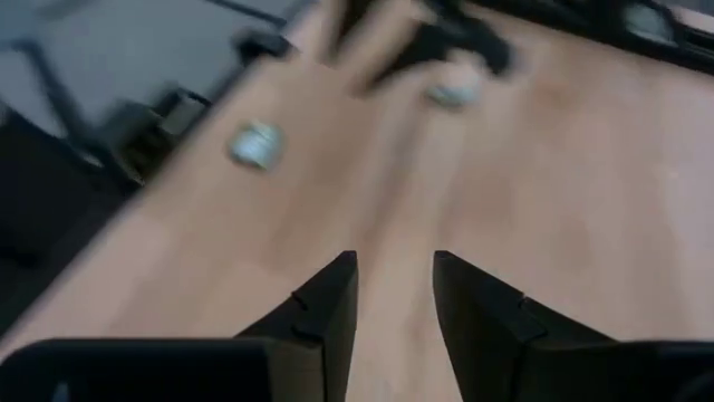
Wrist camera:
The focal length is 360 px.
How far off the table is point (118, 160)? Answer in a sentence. It's 4.0 cm up.
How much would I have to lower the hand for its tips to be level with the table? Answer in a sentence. The drop is 13.9 cm.
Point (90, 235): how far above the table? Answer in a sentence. Its height is 0.0 cm.
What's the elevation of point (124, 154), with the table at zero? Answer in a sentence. Its height is 4.0 cm.
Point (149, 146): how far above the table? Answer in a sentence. Its height is 3.0 cm.
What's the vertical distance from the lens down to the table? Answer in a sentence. It's 23.7 cm up.
